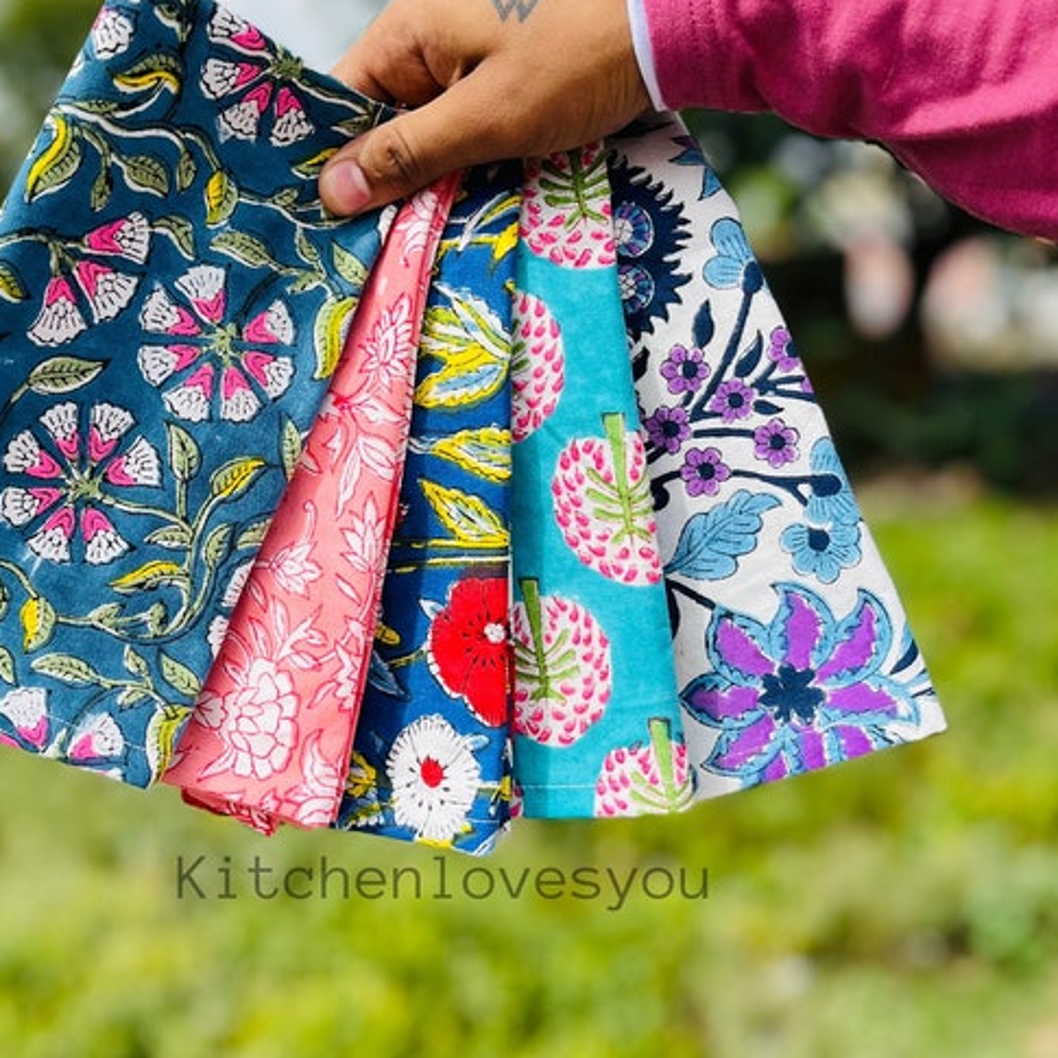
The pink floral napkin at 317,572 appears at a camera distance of 67.5 cm.
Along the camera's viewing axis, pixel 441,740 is 67.2 cm out.
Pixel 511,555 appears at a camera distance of 68.7 cm.
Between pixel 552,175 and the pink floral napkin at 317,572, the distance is 14.9 cm.
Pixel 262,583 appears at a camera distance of 68.2 cm.
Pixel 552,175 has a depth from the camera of 69.3 cm.
